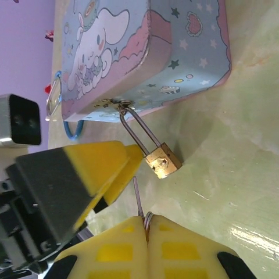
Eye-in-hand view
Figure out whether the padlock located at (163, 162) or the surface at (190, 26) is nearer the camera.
The surface at (190, 26) is nearer the lens.

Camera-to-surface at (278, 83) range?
It's 13.3 centimetres away.

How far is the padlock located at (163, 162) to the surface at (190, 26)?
That's roughly 10.7 centimetres.

